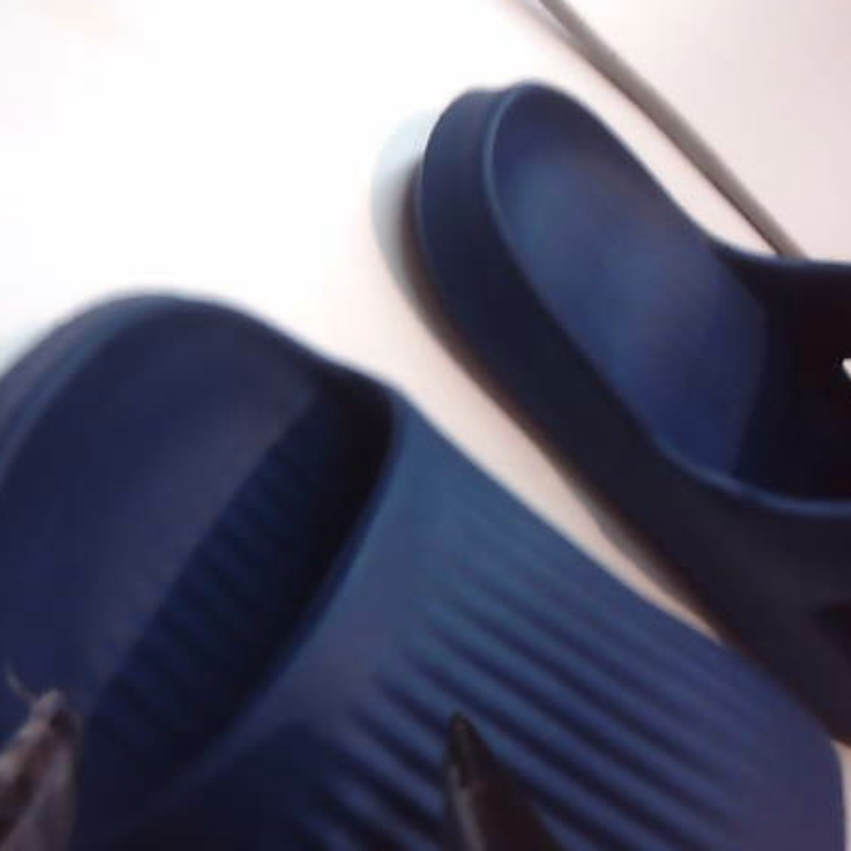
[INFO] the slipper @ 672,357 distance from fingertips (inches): 7.9
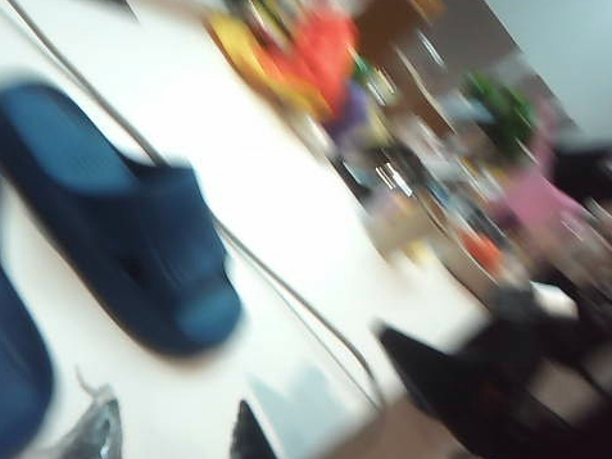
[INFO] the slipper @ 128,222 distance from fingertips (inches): 12.3
